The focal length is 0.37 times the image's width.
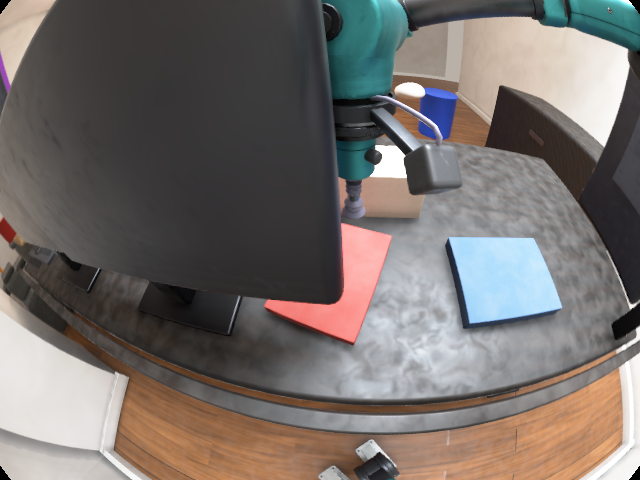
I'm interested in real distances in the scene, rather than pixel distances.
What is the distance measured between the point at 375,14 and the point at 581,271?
70.7 centimetres

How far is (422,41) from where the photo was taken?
4312 mm

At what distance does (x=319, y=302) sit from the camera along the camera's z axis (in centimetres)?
23.8

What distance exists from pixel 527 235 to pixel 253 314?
2.119 ft

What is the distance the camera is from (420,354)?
314 millimetres

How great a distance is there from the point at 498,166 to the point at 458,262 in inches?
20.12

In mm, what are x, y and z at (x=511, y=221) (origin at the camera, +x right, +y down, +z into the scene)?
(484, -47, 458)

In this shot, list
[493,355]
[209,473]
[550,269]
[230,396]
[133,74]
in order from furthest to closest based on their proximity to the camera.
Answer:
[209,473]
[550,269]
[493,355]
[230,396]
[133,74]

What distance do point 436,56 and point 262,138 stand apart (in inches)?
292.56

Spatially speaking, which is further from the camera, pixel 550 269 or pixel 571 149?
pixel 571 149

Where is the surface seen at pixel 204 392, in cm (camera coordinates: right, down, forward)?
(-16.4, 21.7, 25.9)

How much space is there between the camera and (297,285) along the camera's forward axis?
0.215 meters

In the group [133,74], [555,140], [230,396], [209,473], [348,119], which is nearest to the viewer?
[133,74]

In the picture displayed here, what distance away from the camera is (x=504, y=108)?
4.699 ft

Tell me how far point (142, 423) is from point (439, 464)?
155.9cm

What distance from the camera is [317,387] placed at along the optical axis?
0.302 meters

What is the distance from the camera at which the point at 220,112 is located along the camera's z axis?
95 millimetres

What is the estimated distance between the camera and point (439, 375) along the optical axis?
286mm

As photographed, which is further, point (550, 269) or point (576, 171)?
point (576, 171)

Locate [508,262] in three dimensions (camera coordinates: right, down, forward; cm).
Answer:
(37.1, 4.4, 36.0)

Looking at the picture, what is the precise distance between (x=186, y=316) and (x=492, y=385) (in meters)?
0.549

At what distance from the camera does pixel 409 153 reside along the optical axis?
117mm

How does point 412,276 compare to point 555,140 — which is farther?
point 555,140
